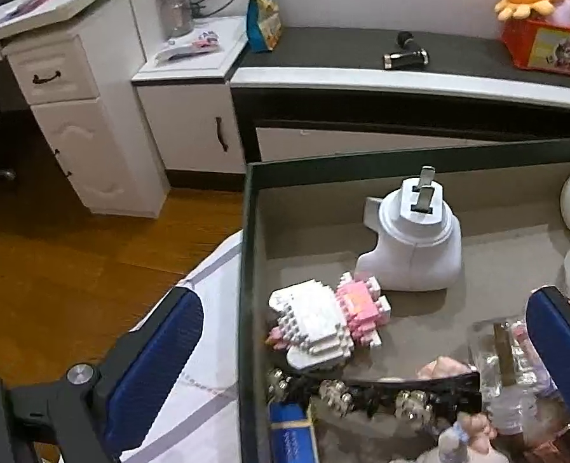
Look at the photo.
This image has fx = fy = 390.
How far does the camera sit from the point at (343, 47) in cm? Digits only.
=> 102.9
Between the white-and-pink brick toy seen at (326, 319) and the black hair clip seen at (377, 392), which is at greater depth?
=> white-and-pink brick toy
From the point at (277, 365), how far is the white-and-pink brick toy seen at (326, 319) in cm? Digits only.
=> 3.5
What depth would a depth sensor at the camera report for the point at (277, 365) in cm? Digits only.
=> 18.4
